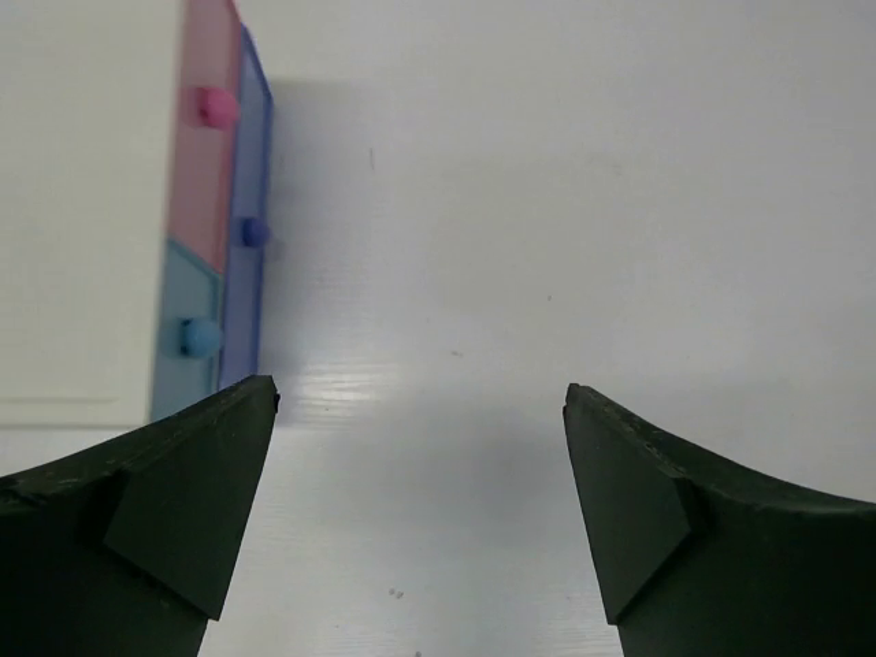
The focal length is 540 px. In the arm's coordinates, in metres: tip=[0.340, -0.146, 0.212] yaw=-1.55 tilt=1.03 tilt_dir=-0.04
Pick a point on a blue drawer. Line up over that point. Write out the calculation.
Blue drawer: at (248, 229)
Where the gripper would land: (401, 403)
Offset right in the picture ~ -0.092 m
Offset up in the picture ~ 0.100 m
Picture right, in the arm's axes = (cos(yaw), sin(yaw)) = (cos(-1.55), sin(-1.55)) = (0.021, -1.000)
Picture up, in the arm's axes = (-sin(yaw), cos(yaw)) = (1.000, 0.021)
Move = offset right * picture right + offset up * picture up = -0.092 * (0.021, -1.000) + 0.100 * (1.000, 0.021) = (0.098, 0.094) m
Goal = tip + move = (0.340, -0.146) + (0.098, 0.094) = (0.438, -0.052) m
Length of the move = sqrt(0.098**2 + 0.094**2) = 0.136 m
Already lined up (within 0.02 m)? 0.136 >= 0.02, so no
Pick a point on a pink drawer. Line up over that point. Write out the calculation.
Pink drawer: at (211, 33)
Where the gripper would land: (401, 403)
Offset right in the picture ~ -0.095 m
Offset up in the picture ~ 0.173 m
Picture right, in the arm's axes = (cos(yaw), sin(yaw)) = (cos(-1.55), sin(-1.55)) = (0.021, -1.000)
Picture up, in the arm's axes = (-sin(yaw), cos(yaw)) = (1.000, 0.021)
Move = offset right * picture right + offset up * picture up = -0.095 * (0.021, -1.000) + 0.173 * (1.000, 0.021) = (0.171, 0.099) m
Goal = tip + move = (0.340, -0.146) + (0.171, 0.099) = (0.511, -0.047) m
Length of the move = sqrt(0.171**2 + 0.099**2) = 0.198 m
Already lined up (within 0.02 m)? 0.198 >= 0.02, so no
